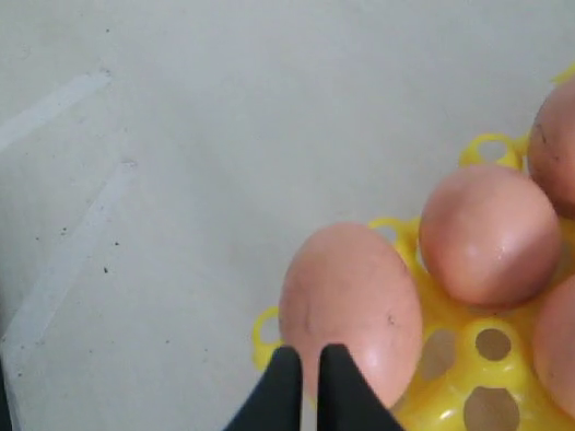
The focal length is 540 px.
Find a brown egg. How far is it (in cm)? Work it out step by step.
Location: (347, 301)
Edges: (279, 315), (421, 315)
Span in the image = 421 - 279 = 142 px
True span: about 3.9 cm
Distance from the camera = focal length * true span / span in the image = 540 * 3.9 / 142 = 14.8 cm
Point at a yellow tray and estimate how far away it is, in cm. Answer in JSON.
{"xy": [491, 416], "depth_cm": 17.0}
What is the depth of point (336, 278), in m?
0.143
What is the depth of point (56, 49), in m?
0.334
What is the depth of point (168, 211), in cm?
26.0
